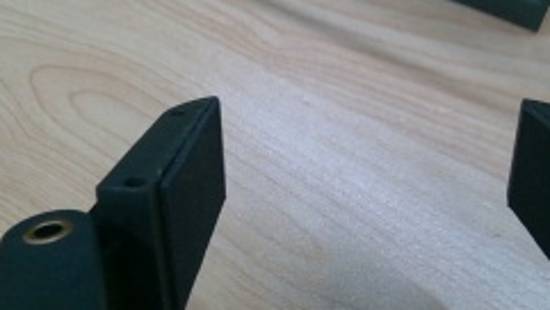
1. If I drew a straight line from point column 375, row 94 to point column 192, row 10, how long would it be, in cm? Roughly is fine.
Looks like 8 cm.
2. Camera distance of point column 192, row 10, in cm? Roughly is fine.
Somewhere near 20 cm.
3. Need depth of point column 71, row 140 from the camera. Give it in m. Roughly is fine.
Somewhere near 0.17 m.
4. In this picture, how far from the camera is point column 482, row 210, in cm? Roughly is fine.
I'd estimate 14 cm.
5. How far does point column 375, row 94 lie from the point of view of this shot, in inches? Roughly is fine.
About 7 in from the camera.
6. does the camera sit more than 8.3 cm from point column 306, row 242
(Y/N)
Y.
